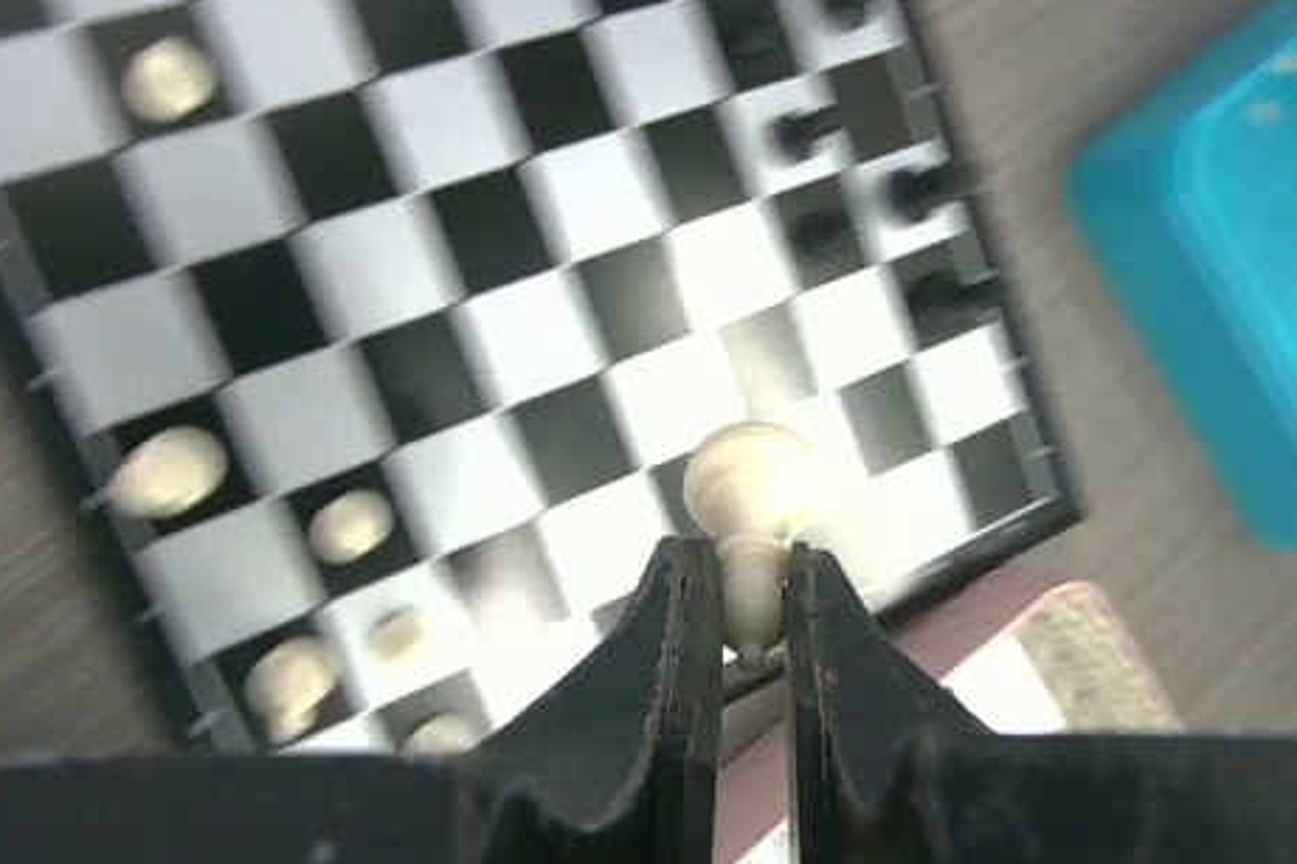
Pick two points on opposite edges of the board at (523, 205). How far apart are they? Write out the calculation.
Real size ≈ 27.4 cm
Opposite edges: (1, 346), (941, 93)
Apparent size = √((941 - 1)² + (346 - 93)²) = 973 px
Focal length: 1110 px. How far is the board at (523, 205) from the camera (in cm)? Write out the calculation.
Distance = focal length × real size / apparent size = 1110 × 27.4 / 973 = 31.3 cm
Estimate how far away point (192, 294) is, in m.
0.280
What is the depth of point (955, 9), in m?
0.381
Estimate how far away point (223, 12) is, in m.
0.282
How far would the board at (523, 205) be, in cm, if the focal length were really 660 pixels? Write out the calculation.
Distance = focal length × real size / apparent size = 660 × 27.4 / 973 = 18.6 cm
